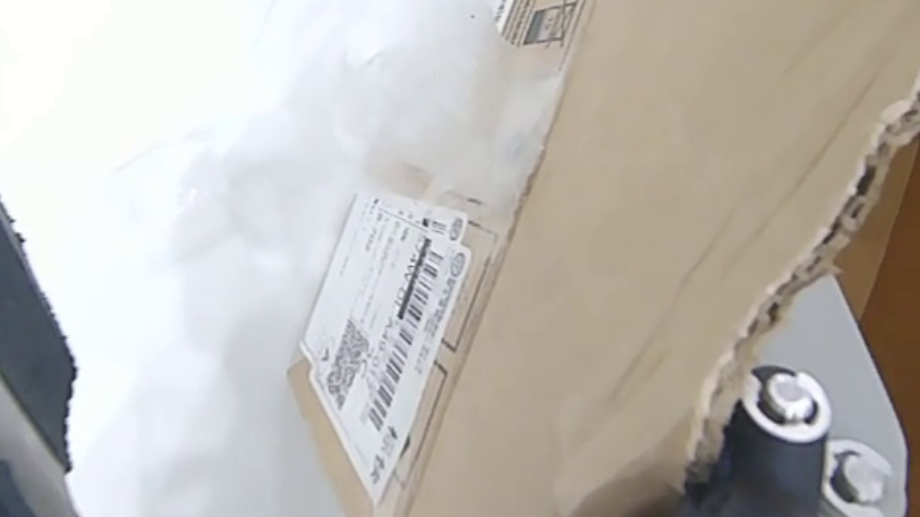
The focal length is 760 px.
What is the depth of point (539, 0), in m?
0.228
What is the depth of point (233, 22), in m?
0.324
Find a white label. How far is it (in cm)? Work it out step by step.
Pixel: (402, 258)
Opposite edges: (338, 432), (422, 204)
Span in the image = sqrt((422 - 338)^2 + (432 - 204)^2) = 243 px
Actual span ≈ 8.2 cm
Depth = focal length * actual span / span in the image = 760 * 8.2 / 243 = 25.6 cm
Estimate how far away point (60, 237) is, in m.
0.312
